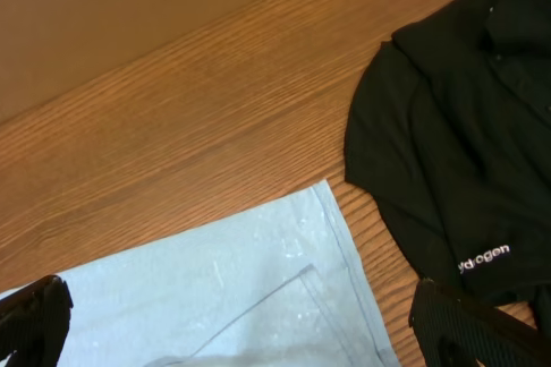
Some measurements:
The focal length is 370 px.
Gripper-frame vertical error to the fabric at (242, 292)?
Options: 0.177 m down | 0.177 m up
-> 0.177 m down
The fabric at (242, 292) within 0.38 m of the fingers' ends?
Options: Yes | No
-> Yes
